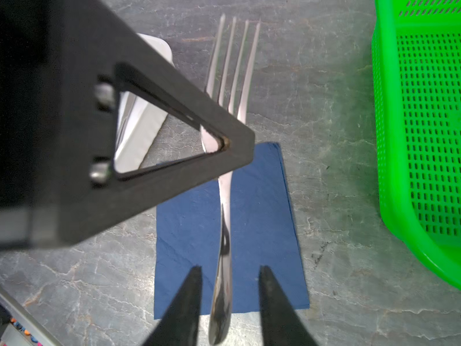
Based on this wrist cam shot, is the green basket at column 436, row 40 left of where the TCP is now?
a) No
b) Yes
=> a
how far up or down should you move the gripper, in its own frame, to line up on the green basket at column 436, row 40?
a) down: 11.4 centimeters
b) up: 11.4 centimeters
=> b
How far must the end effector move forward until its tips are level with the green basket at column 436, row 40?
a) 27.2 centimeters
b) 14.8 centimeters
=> a
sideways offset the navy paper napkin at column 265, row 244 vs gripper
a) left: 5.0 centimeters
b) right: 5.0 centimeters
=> b
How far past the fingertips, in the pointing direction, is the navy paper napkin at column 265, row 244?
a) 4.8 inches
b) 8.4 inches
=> a
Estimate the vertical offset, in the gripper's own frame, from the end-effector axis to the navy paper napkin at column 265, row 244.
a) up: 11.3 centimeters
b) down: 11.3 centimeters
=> b
